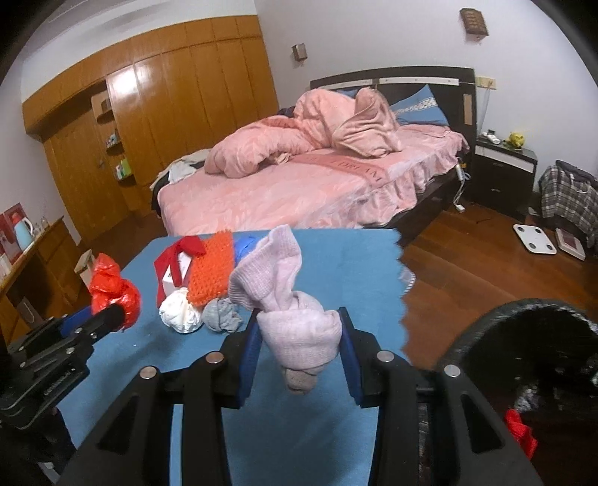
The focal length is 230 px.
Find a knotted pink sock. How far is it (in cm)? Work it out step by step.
Location: (288, 299)
Endpoints: (251, 251), (326, 365)
Apparent span = sqrt((326 - 251)^2 + (365 - 251)^2) = 136 px
Real span: about 6.3 cm
Depth = focal length * real span / apparent span = 230 * 6.3 / 136 = 10.7 cm
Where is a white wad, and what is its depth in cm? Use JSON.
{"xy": [179, 314], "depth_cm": 24.9}
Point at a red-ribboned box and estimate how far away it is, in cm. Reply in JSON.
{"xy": [176, 269], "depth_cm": 28.0}
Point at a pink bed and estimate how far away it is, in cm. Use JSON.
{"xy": [299, 180], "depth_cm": 78.9}
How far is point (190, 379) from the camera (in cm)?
6.1
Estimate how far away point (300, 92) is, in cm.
253.4
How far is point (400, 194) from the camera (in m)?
0.86
